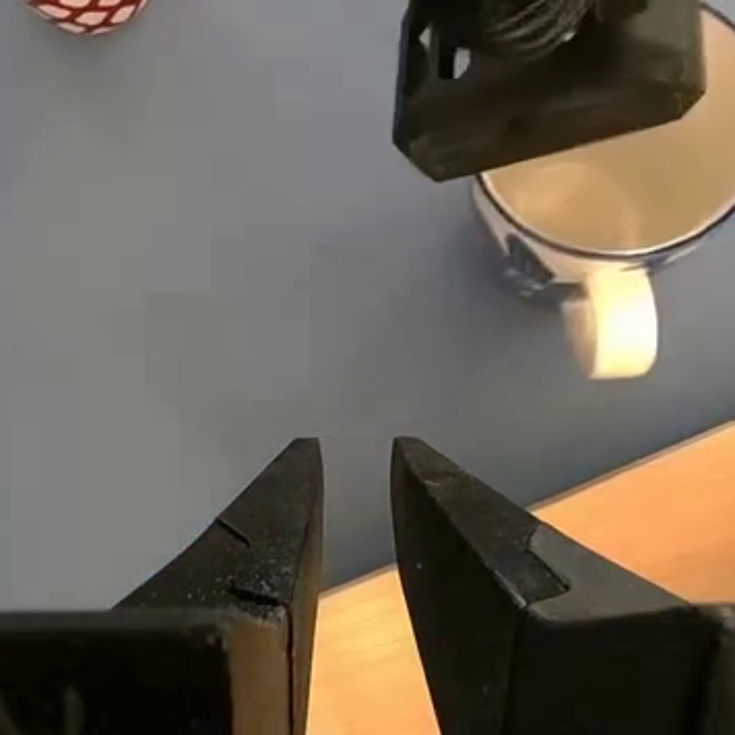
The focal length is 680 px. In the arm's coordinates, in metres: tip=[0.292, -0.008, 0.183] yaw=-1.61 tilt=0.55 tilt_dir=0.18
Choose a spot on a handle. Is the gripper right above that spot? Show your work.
Handle: pixel (610, 312)
Where the gripper would land: (388, 482)
Offset right in the picture ≈ 0.070 m
Offset up in the picture ≈ 0.050 m
Picture right, in the arm's axes = (cos(yaw), sin(yaw)) = (cos(-1.61), sin(-1.61)) = (-0.039, -0.999)
Picture up, in the arm's axes = (-sin(yaw), cos(yaw)) = (0.999, -0.039)
Move = offset right × picture right + offset up × picture up = 0.070 × (-0.039, -0.999) + 0.050 × (0.999, -0.039) = (0.047, -0.072) m
Goal = tip + move = (0.292, -0.008) + (0.047, -0.072) = (0.339, -0.080) m
Length of the move = √(0.047² + (-0.072)²) = 0.086 m
Lined up (within 0.02 m)? 0.086 ≥ 0.02, so no
